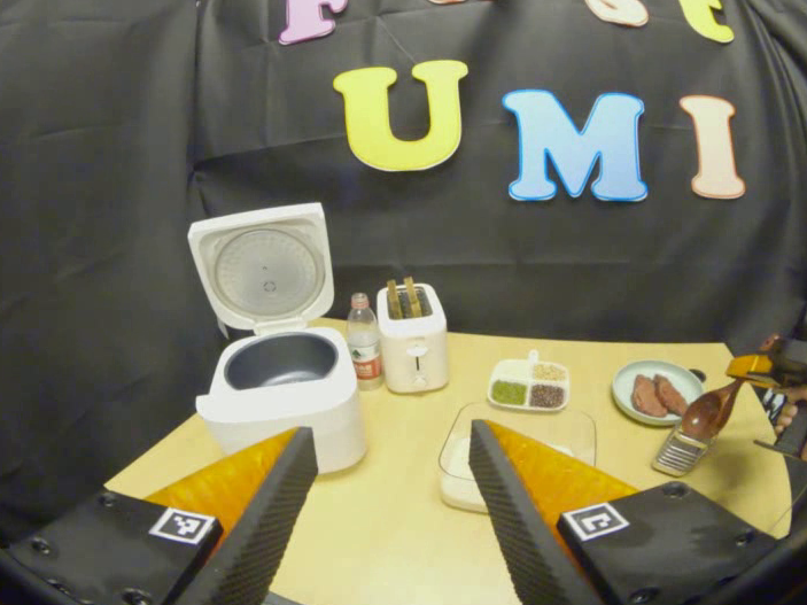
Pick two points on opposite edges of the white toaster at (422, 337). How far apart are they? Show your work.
Actual size ≈ 12.3 cm
Opposite edges: (381, 342), (445, 335)
Size in pixels = √((445 − 381)² + (342 − 335)²) = 64 px
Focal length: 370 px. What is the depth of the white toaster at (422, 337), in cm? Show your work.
Distance from the camera = focal length × actual size ÷ size in pixels = 370 × 12.3 ÷ 64 = 71.1 cm
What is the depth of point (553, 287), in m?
0.919
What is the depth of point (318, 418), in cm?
45.8
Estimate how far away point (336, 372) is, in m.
0.550
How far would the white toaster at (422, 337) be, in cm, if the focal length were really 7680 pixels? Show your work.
Distance from the camera = focal length × actual size ÷ size in pixels = 7680 × 12.3 ÷ 64 = 1476.0 cm
